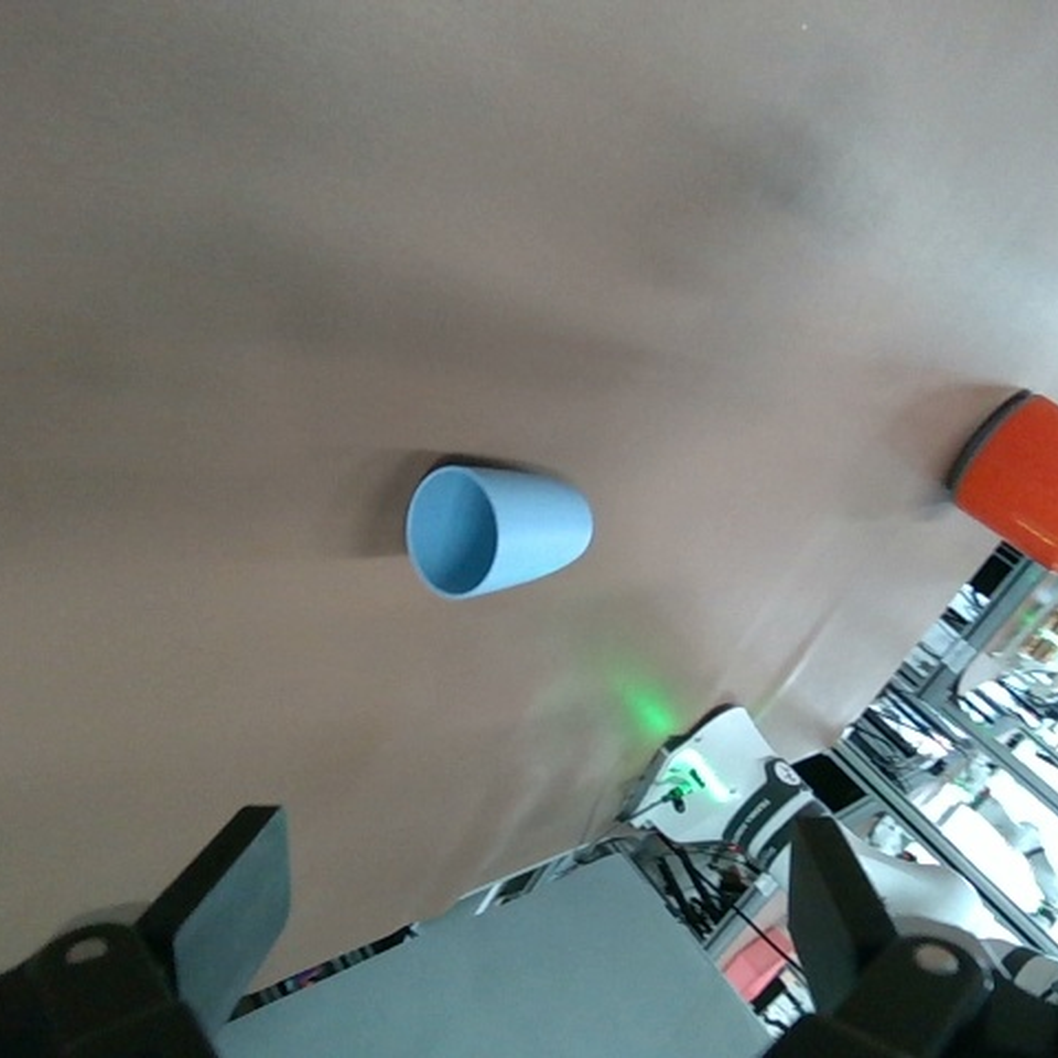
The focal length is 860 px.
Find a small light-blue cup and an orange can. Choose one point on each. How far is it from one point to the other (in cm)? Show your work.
Small light-blue cup: pixel (505, 530), depth ≈ 50.5 cm
Orange can: pixel (1034, 474), depth ≈ 107.0 cm
Gap in the image plane ≈ 61.2 cm
Depth gap = 107.0 - 50.5 = 56.5 cm
Total distance = √(gap in the image plane² + depth gap²) = √(61.2² + 56.5²) = 83.3 cm
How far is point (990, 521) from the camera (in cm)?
114.9
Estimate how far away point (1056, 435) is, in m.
1.07
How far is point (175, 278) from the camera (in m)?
0.35
